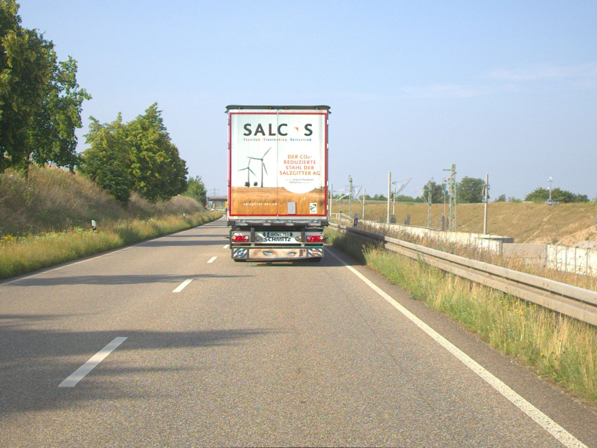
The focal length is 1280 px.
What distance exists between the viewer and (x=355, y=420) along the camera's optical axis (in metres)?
9.28

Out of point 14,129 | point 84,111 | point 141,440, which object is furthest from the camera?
point 84,111

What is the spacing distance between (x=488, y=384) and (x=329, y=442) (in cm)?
314

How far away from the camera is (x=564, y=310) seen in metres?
13.1

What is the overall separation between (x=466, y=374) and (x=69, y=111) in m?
51.8

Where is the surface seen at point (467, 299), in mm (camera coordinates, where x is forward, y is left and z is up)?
(18214, -2407, -1068)

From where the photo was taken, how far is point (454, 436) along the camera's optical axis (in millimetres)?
8617

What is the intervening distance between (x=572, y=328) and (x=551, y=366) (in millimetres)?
1515

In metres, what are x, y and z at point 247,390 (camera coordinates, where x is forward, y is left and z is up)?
(10.80, 0.43, -1.39)

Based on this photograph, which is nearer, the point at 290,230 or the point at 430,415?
the point at 430,415

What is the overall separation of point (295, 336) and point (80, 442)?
7.11 metres

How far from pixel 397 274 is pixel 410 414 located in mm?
17647

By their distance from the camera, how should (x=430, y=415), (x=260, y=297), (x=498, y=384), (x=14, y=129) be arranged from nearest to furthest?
(x=430, y=415) → (x=498, y=384) → (x=260, y=297) → (x=14, y=129)

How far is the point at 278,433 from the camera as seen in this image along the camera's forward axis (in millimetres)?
8779

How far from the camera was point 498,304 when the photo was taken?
16.4 meters

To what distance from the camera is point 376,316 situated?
18.3 meters

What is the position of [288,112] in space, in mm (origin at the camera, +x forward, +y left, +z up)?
(31132, 248, 2685)

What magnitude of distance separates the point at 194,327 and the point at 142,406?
6.38 meters

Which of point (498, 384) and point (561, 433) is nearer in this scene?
point (561, 433)

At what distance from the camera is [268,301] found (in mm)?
20692

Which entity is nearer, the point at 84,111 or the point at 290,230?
the point at 290,230

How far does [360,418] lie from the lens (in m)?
9.34

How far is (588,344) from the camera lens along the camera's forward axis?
37.7 feet
